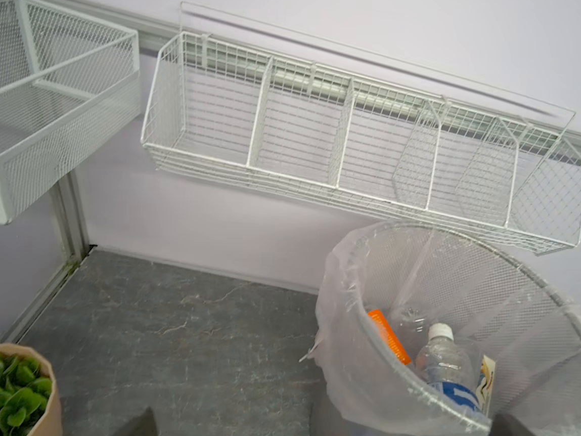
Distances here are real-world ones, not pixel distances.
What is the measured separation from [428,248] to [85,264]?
601mm

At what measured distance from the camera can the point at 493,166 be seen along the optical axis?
0.55 metres

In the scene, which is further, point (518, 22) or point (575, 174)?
point (575, 174)

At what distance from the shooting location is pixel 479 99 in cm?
49.7

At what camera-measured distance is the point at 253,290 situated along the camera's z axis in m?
0.68

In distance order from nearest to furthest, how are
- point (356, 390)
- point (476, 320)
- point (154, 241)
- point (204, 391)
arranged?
point (356, 390), point (476, 320), point (204, 391), point (154, 241)

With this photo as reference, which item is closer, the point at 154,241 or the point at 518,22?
the point at 518,22

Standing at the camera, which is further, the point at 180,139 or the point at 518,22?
the point at 180,139

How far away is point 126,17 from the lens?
0.48 meters

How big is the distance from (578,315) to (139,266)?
2.249 ft

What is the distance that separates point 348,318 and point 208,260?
1.502ft

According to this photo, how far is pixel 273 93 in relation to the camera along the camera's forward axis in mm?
524

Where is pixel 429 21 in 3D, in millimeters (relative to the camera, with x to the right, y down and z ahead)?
(183, -239, 454)

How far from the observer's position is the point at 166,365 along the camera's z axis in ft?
1.72

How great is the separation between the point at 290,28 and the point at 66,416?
56.0 centimetres

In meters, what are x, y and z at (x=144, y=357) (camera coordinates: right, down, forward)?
(-0.222, 0.202, 0.530)

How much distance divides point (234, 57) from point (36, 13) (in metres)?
0.24

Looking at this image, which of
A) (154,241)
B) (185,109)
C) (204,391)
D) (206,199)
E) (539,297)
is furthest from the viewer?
(154,241)

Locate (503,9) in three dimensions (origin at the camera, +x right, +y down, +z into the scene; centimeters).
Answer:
(27.5, -24.9, 43.7)

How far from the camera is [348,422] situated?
0.36 meters

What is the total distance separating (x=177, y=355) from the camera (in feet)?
1.77

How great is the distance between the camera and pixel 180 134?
0.56m

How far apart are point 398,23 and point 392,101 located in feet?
0.30
